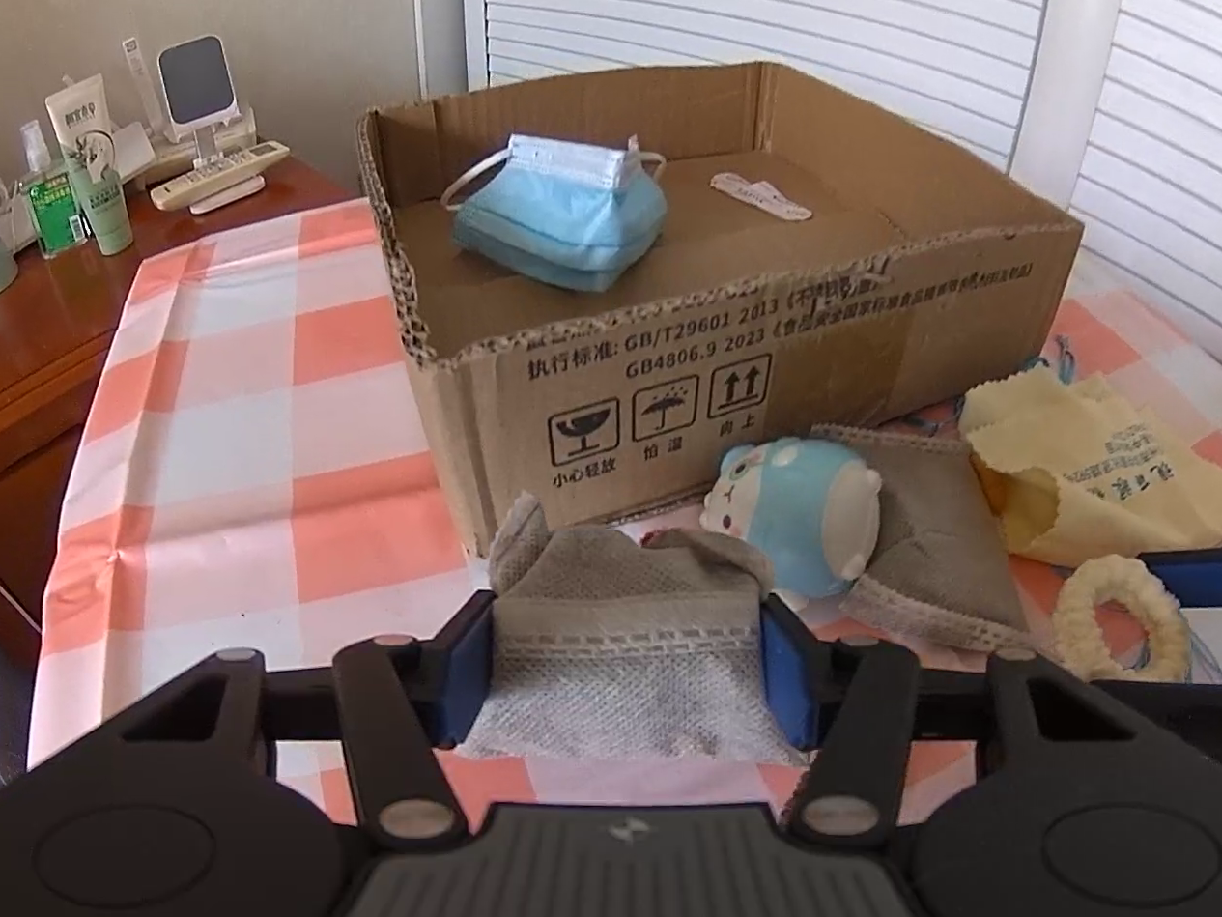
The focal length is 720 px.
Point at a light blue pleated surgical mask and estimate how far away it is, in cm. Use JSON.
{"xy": [560, 218], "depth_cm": 27.4}
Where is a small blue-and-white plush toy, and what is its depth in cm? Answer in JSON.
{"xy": [797, 513], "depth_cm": 18.0}
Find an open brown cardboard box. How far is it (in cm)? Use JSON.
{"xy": [734, 329], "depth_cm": 18.9}
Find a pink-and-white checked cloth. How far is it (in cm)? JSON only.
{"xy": [251, 387], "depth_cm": 27.1}
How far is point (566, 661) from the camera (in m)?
0.12
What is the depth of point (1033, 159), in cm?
41.7
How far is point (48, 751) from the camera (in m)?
0.15
